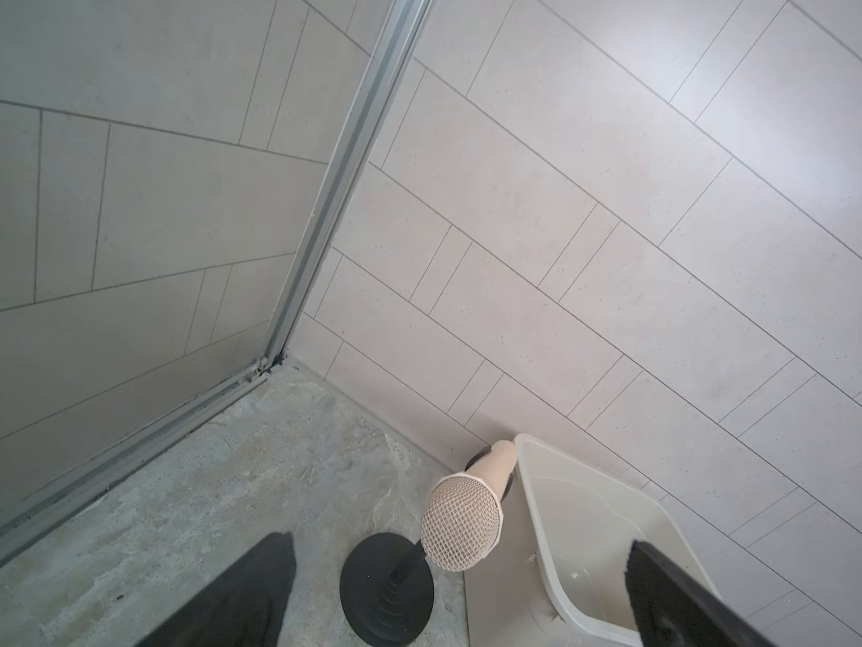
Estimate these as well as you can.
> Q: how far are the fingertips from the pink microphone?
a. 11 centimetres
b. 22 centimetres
a
